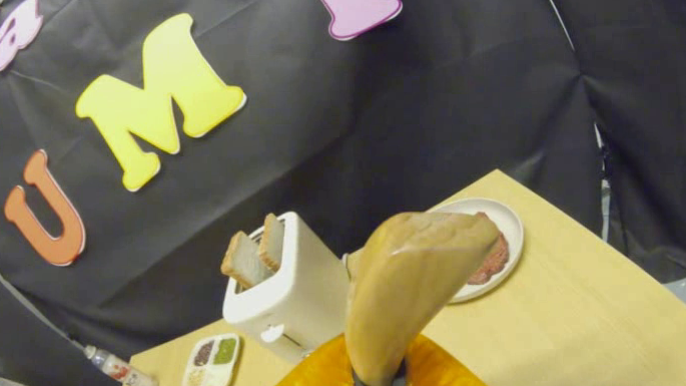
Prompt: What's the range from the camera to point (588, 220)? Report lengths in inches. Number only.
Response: 30.8

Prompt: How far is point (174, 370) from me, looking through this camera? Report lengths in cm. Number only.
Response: 56.5

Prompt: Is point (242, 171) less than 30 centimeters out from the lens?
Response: No

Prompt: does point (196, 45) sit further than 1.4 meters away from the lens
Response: No

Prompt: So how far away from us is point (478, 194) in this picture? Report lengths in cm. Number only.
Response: 53.4

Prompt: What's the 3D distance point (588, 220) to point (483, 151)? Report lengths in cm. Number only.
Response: 47.7

